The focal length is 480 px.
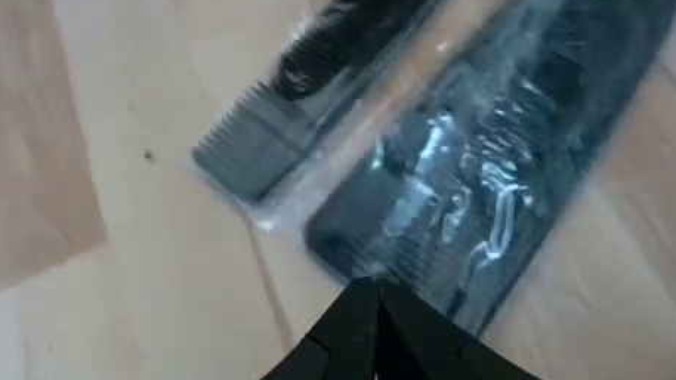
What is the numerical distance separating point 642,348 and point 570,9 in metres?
0.09

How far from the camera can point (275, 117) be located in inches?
5.70

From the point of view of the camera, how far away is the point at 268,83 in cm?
15.1

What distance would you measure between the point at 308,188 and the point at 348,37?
0.165 feet

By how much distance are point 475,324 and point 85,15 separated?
17.1 centimetres

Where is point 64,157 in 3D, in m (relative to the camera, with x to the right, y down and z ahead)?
(-0.090, -0.011, 0.156)

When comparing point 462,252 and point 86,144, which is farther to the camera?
point 86,144

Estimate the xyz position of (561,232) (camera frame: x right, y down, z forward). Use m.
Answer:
(0.055, 0.011, 0.119)

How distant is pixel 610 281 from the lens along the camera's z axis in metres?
0.11

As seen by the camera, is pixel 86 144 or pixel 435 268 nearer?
pixel 435 268

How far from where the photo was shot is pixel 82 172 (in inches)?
6.01

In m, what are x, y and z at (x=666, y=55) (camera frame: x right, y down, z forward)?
(0.088, -0.036, 0.131)

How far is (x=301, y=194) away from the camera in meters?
0.14

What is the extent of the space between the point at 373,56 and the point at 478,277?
72mm

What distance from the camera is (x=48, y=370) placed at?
13.1 centimetres

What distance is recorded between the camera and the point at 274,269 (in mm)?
129

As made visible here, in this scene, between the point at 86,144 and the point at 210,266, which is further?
the point at 86,144

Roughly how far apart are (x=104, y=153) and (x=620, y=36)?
15.5cm

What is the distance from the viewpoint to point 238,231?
0.14m

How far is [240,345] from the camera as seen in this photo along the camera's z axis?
12.4 cm

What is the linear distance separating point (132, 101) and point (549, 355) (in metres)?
0.14
